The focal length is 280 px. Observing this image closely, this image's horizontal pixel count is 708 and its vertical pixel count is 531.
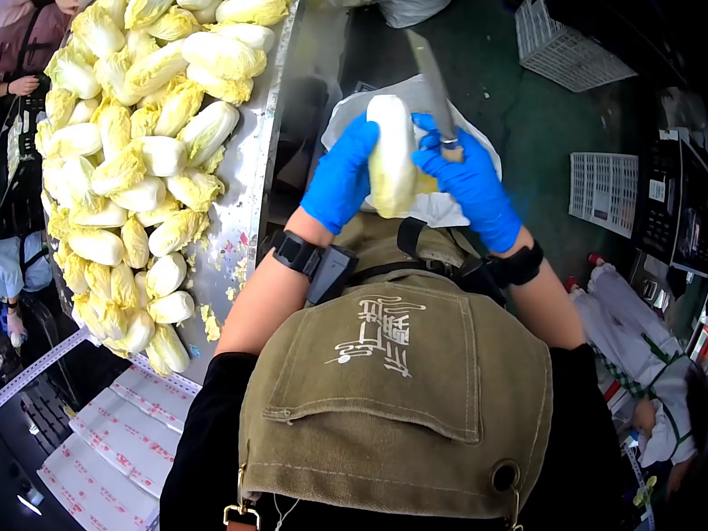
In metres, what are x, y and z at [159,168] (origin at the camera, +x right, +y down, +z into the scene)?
(-0.338, -0.175, 0.382)

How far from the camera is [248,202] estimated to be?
0.50 meters

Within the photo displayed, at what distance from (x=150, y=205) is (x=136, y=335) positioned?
349 mm

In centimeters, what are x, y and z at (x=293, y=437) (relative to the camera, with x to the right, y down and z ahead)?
(-3.0, 9.2, 12.7)

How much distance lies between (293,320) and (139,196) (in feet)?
1.41

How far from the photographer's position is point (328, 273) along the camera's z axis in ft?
0.97

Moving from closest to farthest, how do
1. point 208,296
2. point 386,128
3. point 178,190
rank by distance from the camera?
point 386,128
point 178,190
point 208,296

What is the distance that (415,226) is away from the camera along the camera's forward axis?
39.1 centimetres

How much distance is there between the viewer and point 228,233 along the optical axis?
0.53m

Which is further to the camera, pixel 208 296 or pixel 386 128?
pixel 208 296

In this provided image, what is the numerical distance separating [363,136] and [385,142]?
0.080 ft

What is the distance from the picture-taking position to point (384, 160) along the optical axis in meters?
0.28

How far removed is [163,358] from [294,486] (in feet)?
2.36

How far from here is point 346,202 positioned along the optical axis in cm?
30.2

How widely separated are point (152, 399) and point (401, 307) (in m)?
1.32

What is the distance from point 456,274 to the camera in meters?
0.33

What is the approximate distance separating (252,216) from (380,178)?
0.28 m

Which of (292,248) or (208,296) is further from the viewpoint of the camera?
(208,296)

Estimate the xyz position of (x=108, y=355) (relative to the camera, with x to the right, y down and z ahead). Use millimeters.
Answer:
(-1512, 573, 1169)

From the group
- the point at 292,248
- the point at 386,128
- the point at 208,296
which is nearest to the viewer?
the point at 386,128

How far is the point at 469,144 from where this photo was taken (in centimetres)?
25.9

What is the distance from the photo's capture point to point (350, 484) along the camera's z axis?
99mm
